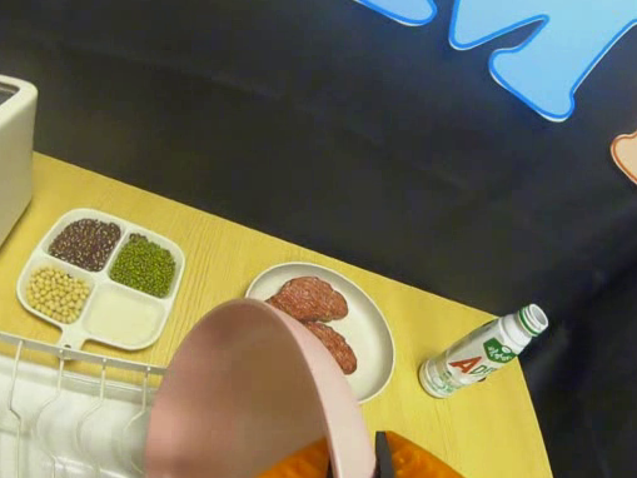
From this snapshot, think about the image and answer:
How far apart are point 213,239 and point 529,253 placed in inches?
20.84

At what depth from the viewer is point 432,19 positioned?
0.394 metres

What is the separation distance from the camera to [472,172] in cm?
54.5

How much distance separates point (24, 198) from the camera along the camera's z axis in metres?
0.379

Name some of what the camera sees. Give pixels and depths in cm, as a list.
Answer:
- bottle [484, 352]: 42.7 cm
- desk [477, 431]: 47.8 cm
- pink plate [244, 412]: 20.5 cm

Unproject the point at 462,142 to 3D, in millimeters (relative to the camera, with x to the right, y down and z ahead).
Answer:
(188, -153, 512)

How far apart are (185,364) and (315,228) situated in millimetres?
403

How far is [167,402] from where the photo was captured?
228mm

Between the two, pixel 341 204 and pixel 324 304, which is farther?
pixel 341 204

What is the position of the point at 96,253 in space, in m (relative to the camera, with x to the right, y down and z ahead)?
(-0.241, 0.012, 0.400)

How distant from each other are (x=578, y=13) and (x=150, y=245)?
618 millimetres

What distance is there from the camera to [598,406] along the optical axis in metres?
0.663

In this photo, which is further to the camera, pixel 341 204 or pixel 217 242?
pixel 341 204

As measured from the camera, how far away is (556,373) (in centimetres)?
79.6

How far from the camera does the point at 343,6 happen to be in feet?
1.263

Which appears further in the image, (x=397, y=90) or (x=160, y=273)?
(x=397, y=90)

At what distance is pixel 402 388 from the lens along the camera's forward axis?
0.488 metres

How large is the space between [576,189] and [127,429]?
0.697 metres
